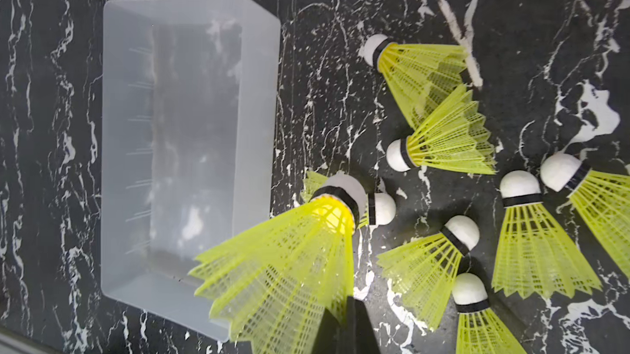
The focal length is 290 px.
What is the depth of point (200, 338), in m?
0.35
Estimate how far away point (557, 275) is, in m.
0.19
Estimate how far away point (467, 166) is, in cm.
21.1
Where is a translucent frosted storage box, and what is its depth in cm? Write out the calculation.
Location: (190, 51)
Edge pixels: (102, 164), (271, 167)
Size in the image = sqrt((271 - 102)**2 + (167 - 164)**2) = 169 px
Actual size ~ 18.3 cm
Depth = focal length * actual size / size in the image = 290 * 18.3 / 169 = 31.4 cm
